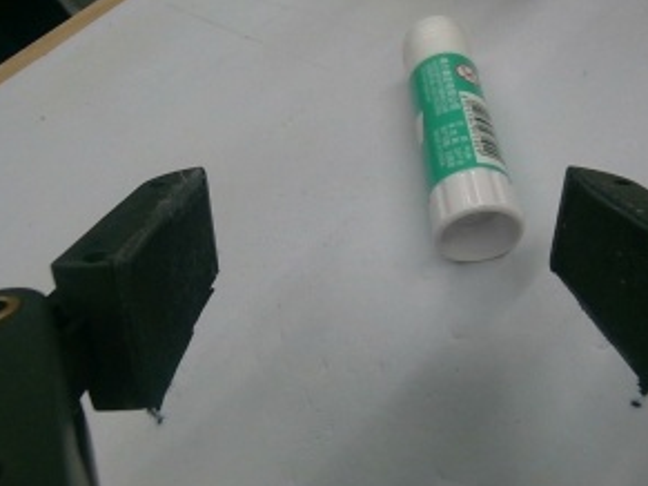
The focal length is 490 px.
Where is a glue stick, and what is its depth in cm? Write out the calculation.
Location: (462, 132)
Opposite edges: (421, 144), (496, 132)
Apparent span = √((496 − 421)² + (144 − 132)²) = 76 px
Real span ≈ 2.3 cm
Depth = focal length × real span / apparent span = 490 × 2.3 / 76 = 14.8 cm
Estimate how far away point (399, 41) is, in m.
0.226
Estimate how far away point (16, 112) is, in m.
0.295
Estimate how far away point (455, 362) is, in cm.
13.1
